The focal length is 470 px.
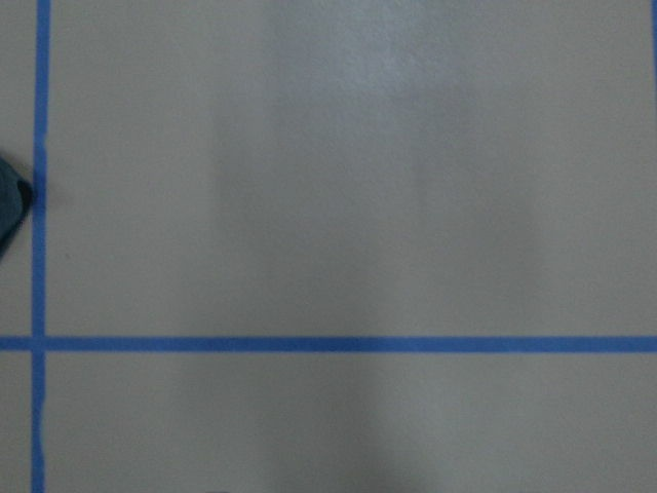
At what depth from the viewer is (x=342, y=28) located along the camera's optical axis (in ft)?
1.01

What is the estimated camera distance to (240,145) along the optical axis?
0.31 metres

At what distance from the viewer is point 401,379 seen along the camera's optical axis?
0.30 metres

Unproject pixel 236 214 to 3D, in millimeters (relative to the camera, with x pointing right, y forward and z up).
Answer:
(-61, 309, 20)

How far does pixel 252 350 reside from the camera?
1.000 ft

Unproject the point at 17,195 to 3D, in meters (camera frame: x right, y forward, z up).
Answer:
(-0.204, 0.310, 0.032)

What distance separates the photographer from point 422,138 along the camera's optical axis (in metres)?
0.30

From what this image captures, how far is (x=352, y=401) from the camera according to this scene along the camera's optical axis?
299mm

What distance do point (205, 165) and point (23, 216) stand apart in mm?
131

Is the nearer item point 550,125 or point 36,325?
point 550,125

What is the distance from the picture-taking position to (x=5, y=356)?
0.32 m

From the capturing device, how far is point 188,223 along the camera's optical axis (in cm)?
31.1

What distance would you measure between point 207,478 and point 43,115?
26.6 cm

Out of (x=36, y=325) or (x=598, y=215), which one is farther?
(x=36, y=325)

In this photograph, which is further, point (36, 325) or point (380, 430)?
point (36, 325)

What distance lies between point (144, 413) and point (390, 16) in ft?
0.99

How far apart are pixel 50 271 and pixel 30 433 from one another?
0.358ft

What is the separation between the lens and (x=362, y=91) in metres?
0.30

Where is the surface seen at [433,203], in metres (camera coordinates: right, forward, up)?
(0.065, 0.299, 0.026)

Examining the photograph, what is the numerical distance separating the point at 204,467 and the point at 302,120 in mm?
233

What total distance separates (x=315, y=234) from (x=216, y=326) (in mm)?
88
